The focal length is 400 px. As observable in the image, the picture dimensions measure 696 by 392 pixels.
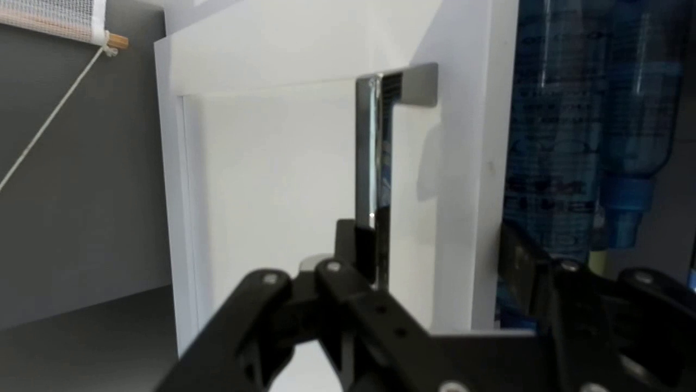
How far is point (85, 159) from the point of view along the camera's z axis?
15.87 inches

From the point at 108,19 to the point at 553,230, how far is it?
0.433 metres

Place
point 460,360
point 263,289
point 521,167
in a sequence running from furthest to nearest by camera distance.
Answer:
point 521,167
point 263,289
point 460,360

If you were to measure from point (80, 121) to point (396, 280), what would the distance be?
14.82 inches

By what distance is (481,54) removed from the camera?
0.141 metres

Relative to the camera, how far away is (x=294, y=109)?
250 millimetres

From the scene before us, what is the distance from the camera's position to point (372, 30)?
181mm

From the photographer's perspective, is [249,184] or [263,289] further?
[249,184]

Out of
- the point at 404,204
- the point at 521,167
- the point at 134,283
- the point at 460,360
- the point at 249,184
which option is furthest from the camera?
the point at 134,283

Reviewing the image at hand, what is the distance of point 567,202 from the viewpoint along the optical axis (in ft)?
0.625

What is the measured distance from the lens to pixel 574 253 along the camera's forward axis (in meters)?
0.197

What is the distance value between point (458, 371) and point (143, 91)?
0.451 m

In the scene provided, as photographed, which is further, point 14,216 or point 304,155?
point 14,216

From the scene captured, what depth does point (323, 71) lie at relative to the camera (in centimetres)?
21.0

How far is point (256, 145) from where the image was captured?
29.4cm

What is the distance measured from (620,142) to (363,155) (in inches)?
5.29

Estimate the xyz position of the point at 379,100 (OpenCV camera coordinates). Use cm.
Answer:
(1.0, -3.5, 14.4)

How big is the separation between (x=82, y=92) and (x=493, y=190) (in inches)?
16.19

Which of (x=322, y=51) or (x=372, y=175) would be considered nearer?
(x=372, y=175)

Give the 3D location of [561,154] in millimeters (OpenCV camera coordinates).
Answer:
(98, -20, 186)

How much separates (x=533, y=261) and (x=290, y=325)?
0.080 m

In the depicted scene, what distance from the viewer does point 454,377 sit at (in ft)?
0.237

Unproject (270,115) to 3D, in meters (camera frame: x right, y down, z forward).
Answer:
(-0.055, -0.056, 0.273)
